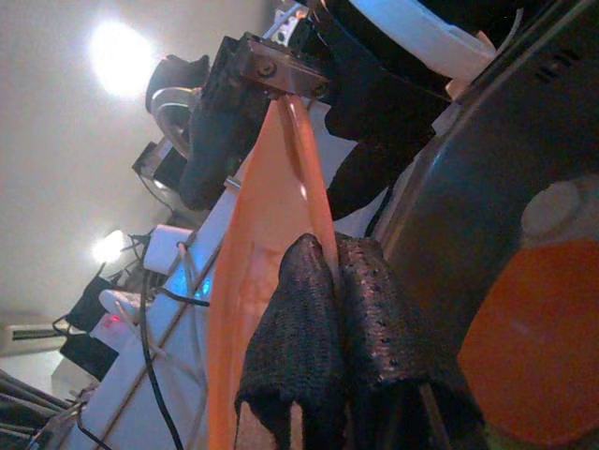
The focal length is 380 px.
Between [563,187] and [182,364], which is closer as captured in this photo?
[563,187]

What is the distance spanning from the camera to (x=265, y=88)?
0.420 ft

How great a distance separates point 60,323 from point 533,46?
71.6 centimetres

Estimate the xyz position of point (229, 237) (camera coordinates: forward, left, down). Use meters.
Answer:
(0.211, 0.041, 0.004)

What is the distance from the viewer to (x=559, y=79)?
40.1cm

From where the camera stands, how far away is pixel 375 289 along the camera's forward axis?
0.070 metres

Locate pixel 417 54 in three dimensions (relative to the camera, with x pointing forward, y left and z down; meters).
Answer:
(0.111, -0.034, -0.052)

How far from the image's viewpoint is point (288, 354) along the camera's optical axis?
0.060 meters

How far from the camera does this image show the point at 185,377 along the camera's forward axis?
19.87 inches

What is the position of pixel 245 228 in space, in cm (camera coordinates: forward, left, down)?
(19.3, 3.0, -0.1)

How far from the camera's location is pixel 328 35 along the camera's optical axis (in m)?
0.129

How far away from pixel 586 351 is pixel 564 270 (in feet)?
0.276

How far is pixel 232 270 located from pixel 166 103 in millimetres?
271

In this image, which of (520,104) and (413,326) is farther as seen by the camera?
(520,104)

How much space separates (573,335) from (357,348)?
36.6 centimetres

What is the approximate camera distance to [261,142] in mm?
158

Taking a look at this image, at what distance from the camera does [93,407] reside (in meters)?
0.481

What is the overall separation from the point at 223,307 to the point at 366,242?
14.9cm

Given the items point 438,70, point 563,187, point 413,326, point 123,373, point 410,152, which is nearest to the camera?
point 413,326

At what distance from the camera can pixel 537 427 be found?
0.309 m

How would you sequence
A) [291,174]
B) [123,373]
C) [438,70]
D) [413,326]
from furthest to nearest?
[123,373]
[291,174]
[438,70]
[413,326]

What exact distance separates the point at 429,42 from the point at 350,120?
0.043 meters

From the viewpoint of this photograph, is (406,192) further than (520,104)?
Yes
